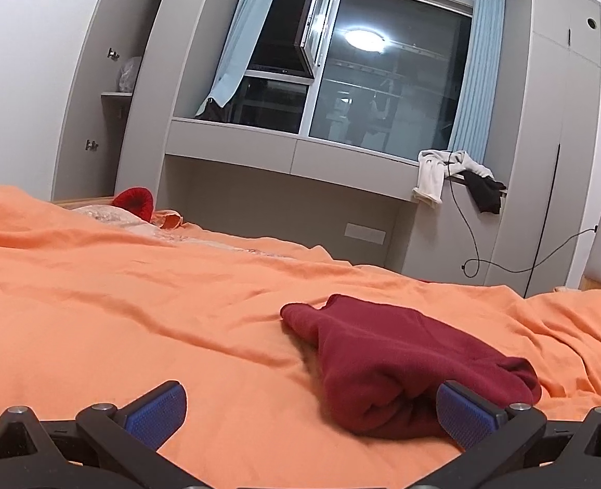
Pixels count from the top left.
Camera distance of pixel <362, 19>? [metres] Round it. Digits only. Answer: 2.54
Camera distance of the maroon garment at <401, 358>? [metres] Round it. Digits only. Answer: 0.26
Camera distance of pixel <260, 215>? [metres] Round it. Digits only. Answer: 2.51
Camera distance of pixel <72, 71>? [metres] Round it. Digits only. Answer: 1.67
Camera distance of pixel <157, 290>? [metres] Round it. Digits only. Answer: 0.50
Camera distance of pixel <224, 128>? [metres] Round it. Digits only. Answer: 1.94
